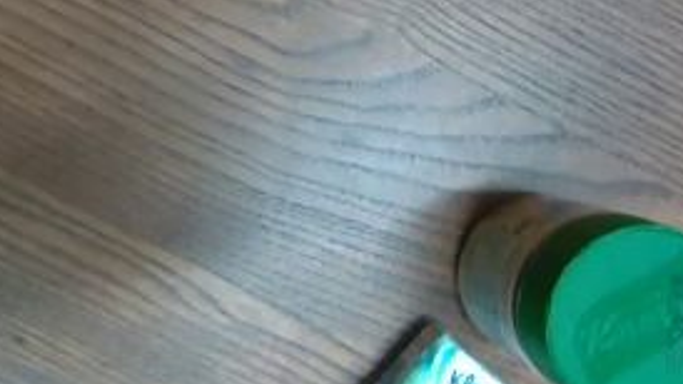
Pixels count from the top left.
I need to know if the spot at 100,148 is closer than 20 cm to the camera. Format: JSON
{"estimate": false}

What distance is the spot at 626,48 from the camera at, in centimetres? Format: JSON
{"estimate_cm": 36.9}

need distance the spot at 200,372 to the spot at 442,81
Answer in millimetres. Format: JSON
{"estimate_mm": 161}

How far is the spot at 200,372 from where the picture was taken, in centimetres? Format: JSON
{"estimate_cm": 34.5}

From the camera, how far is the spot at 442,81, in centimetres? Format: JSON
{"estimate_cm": 35.4}

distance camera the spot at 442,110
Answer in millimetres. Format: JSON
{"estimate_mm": 355}

